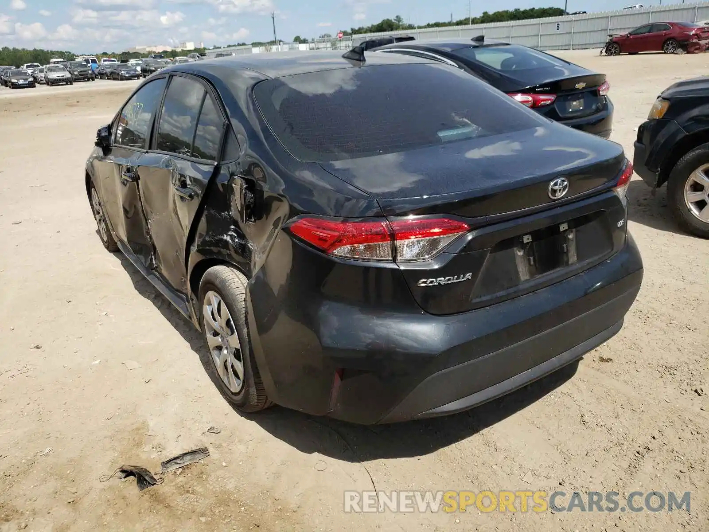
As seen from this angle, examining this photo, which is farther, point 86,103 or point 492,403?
point 86,103

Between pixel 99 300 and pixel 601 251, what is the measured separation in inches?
148

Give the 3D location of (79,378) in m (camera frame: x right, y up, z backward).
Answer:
(-1.69, -0.69, -3.57)

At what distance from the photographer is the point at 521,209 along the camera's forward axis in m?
2.30

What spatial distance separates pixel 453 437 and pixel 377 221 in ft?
4.21

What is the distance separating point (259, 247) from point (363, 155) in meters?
0.61

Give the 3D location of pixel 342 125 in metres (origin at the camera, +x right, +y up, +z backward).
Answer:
(-0.06, 0.66, -2.75)

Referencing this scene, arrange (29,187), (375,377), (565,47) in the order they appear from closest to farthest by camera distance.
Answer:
(375,377)
(29,187)
(565,47)

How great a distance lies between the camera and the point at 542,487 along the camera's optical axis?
8.21 feet

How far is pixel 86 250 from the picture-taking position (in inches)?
229

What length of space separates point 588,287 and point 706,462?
92 centimetres

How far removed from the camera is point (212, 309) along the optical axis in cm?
307

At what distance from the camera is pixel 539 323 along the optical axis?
95.3 inches

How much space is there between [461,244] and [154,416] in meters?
1.99

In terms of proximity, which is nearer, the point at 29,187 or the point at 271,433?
the point at 271,433

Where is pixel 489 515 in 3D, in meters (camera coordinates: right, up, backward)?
(0.55, -1.02, -2.39)

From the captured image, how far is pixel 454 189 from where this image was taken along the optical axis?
2.21 metres

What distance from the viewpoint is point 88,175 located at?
18.5ft

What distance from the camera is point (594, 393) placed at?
308 cm

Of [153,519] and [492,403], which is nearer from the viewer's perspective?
[153,519]

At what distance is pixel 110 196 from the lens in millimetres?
4824

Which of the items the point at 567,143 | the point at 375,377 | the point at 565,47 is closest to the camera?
the point at 375,377

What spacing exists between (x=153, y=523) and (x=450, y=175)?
1894 mm
